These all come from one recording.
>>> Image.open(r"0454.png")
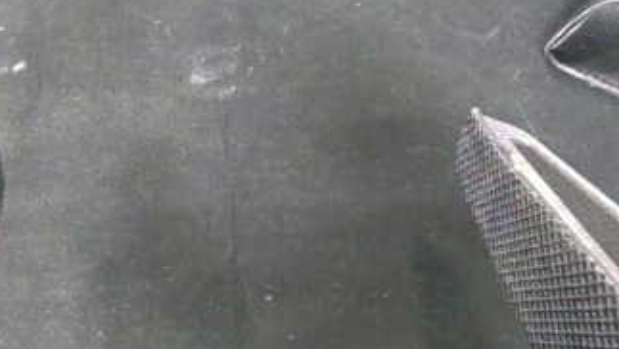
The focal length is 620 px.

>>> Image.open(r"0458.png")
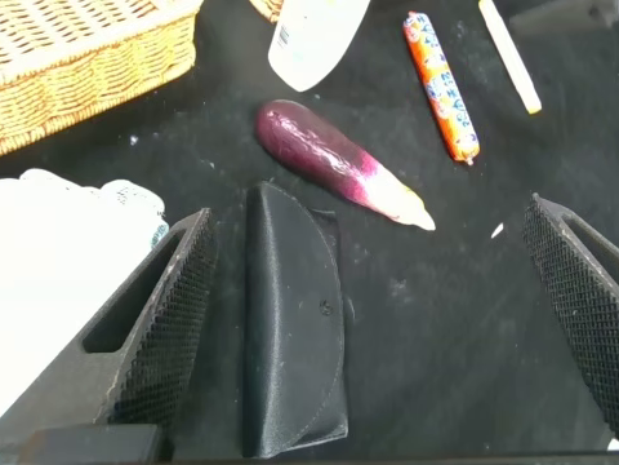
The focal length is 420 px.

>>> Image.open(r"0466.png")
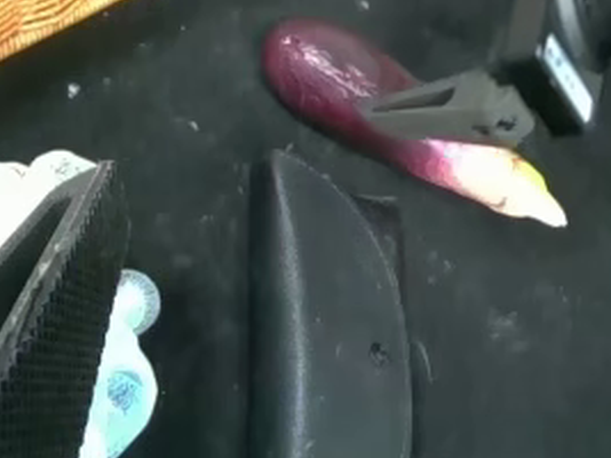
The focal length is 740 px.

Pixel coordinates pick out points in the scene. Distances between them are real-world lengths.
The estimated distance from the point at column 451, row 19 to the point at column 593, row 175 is twelve centimetres.
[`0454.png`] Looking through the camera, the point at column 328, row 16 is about twenty-four centimetres away.
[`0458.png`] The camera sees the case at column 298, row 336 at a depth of twenty-six centimetres.
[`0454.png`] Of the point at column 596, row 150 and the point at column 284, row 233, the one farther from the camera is the point at column 596, row 150.
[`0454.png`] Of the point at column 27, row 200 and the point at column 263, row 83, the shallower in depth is the point at column 27, row 200.
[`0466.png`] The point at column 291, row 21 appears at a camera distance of thirty-five centimetres.
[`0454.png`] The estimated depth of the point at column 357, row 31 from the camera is twenty-four centimetres.
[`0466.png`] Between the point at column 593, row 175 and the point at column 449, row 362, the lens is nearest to the point at column 449, row 362.
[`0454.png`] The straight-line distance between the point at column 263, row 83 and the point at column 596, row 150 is twelve centimetres.
